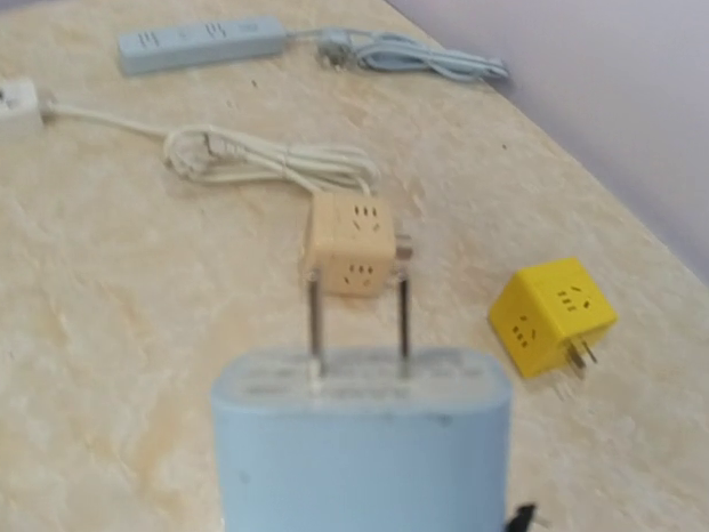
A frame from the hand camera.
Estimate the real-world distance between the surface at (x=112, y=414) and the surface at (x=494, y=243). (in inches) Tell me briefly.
approx 12.9 inches
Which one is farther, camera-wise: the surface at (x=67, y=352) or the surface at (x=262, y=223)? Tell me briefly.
I'd go with the surface at (x=262, y=223).
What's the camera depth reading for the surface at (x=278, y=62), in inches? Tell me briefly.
Its depth is about 23.5 inches.
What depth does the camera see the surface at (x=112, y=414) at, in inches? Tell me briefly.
Depth: 13.1 inches.
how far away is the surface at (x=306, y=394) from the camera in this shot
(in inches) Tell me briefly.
The surface at (x=306, y=394) sits about 2.9 inches away.
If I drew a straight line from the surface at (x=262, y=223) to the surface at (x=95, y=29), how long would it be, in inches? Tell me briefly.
About 13.2 inches.
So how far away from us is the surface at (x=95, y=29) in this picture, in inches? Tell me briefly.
22.8 inches.
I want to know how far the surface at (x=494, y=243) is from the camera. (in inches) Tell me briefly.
Approximately 19.3 inches.
